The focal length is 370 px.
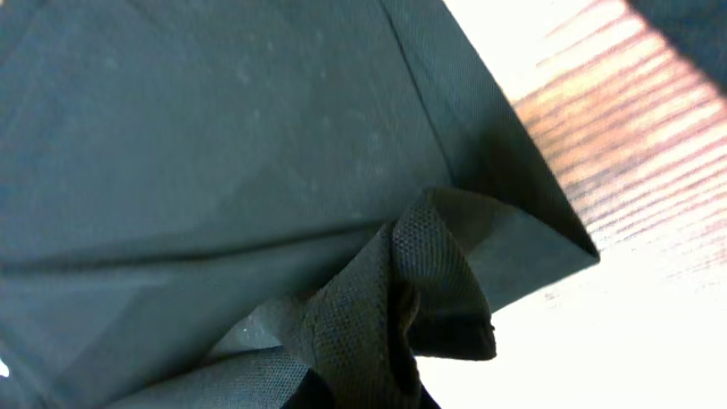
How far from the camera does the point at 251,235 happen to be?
0.202 meters

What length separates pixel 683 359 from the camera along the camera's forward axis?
15.3 centimetres

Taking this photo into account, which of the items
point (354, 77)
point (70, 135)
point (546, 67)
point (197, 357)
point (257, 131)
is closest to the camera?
point (546, 67)

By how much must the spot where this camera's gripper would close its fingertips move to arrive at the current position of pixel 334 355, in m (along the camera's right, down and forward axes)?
(-0.005, -0.006, -0.024)

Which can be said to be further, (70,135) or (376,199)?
(70,135)

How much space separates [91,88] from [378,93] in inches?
6.56

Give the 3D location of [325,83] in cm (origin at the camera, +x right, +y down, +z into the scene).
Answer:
(-1.6, -5.4, 16.5)

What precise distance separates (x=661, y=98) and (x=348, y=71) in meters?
0.119

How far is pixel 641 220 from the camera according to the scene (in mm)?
143

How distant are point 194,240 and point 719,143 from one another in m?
0.243

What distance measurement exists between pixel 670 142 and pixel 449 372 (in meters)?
0.140

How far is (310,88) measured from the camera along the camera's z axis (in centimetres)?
16.8

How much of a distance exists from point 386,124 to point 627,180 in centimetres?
9.7

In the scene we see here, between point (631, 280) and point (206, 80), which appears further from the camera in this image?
point (206, 80)

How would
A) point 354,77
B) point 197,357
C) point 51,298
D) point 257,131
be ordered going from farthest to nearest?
point 51,298 > point 197,357 > point 257,131 > point 354,77

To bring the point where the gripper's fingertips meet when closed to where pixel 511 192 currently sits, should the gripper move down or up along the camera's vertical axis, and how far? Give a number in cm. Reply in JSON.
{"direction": "up", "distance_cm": 3.9}

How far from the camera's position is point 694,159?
13.2 centimetres

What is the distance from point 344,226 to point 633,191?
0.122 m

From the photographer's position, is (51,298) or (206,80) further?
(51,298)

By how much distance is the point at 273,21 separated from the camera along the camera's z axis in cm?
16.4

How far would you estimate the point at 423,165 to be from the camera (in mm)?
163

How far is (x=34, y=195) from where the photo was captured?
9.68 inches

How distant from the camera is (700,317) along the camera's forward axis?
147 millimetres

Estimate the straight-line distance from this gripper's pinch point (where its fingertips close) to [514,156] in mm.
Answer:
100

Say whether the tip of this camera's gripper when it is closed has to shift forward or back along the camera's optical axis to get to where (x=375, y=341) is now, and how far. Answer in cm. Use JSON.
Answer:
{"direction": "back", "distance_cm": 1.9}

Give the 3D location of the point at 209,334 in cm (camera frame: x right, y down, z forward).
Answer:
(-9.6, 8.3, 23.3)

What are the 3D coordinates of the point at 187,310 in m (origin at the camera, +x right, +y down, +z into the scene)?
(-0.109, 0.068, 0.233)
